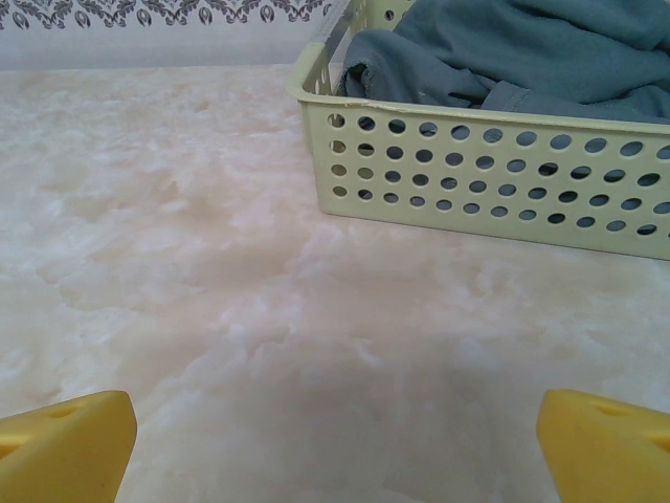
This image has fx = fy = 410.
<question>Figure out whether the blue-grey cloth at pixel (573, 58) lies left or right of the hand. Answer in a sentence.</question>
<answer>For the blue-grey cloth, it's right.</answer>
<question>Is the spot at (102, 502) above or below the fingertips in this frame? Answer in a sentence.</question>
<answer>The spot at (102, 502) appears below the fingertips in the frame.</answer>
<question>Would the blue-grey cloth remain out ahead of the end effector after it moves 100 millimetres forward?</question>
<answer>Yes.</answer>
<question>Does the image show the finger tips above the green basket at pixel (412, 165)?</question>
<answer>No.</answer>
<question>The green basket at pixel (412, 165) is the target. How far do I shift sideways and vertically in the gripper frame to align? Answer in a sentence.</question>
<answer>Move the gripper 40 millimetres to the right and 22 millimetres up.</answer>
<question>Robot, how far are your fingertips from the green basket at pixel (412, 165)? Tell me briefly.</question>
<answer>About 149 millimetres.</answer>
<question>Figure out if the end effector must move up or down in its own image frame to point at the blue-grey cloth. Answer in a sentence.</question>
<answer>It's up.</answer>
